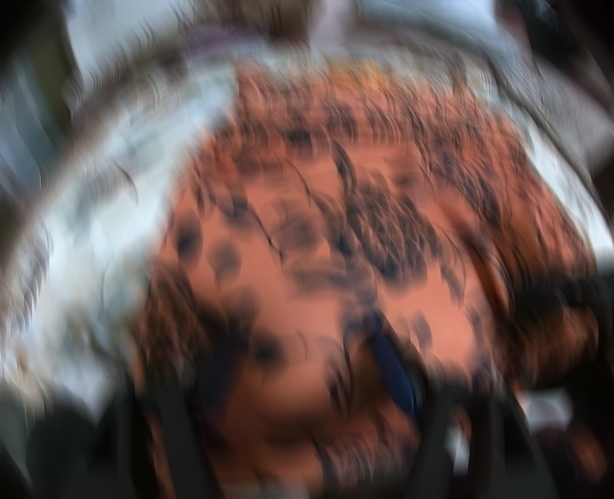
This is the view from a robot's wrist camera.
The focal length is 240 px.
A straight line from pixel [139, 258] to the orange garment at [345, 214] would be 14 centimeters long.
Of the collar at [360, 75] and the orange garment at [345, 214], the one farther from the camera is the collar.
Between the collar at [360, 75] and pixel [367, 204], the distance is 33 centimeters.
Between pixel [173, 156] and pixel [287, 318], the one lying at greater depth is pixel [173, 156].
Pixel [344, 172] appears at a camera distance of 17 centimeters.
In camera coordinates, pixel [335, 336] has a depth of 12 centimeters.
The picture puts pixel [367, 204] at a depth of 16 centimeters.
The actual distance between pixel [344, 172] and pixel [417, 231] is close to 7 centimeters.
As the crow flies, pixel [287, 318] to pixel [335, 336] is 3 centimeters.
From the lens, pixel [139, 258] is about 13 centimeters away.
